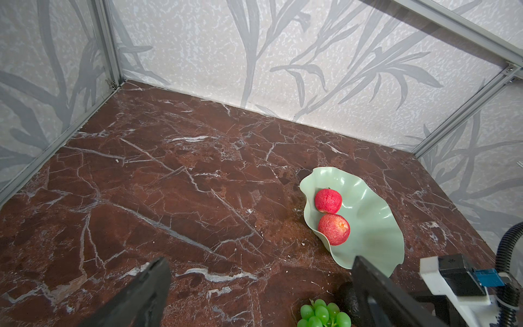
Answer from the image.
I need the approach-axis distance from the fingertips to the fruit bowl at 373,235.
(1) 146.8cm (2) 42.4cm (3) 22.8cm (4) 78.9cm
(3)
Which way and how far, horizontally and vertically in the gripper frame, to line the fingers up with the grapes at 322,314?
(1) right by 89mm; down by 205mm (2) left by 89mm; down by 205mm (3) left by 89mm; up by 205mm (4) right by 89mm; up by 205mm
(1)
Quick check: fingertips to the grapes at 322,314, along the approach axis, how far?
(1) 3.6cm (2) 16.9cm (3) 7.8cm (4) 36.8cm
(3)
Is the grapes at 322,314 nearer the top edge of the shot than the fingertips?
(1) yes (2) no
(2)
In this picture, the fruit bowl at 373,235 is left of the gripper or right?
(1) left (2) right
(2)
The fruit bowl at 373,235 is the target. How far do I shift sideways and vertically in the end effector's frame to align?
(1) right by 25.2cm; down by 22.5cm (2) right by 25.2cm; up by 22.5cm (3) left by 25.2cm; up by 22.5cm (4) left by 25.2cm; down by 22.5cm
(1)
